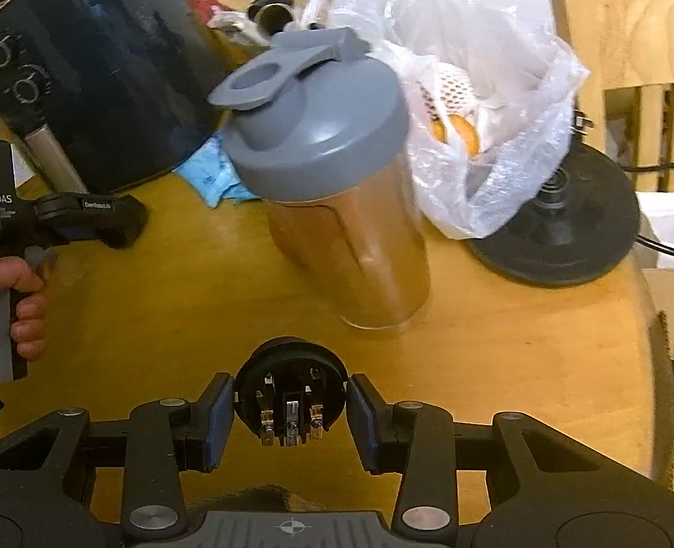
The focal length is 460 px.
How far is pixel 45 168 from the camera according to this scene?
0.421 meters

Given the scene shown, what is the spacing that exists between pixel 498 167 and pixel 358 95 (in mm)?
121

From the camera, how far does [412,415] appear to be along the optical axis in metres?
0.098

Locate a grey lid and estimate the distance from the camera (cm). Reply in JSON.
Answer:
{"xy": [339, 184], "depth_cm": 19.5}

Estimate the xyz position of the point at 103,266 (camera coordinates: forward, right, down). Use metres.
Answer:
(0.465, -0.255, -0.008)

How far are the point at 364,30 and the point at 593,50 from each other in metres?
0.199

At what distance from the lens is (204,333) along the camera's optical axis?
0.370 meters

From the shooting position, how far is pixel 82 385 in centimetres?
37.5

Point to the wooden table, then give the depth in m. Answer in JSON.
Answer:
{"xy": [173, 302], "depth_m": 0.401}

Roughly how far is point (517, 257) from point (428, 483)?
0.270 metres

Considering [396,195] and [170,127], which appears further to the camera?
[170,127]

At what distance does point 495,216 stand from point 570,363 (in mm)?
107

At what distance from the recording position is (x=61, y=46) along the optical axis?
0.371m

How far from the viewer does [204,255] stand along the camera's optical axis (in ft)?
1.392

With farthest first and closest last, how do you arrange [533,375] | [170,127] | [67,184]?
[170,127]
[67,184]
[533,375]

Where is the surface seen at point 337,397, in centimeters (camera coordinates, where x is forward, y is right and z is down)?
(12.9, 0.1, 3.5)

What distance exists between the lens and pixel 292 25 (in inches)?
13.73

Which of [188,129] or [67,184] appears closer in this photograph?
[67,184]

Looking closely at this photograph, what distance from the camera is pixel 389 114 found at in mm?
189
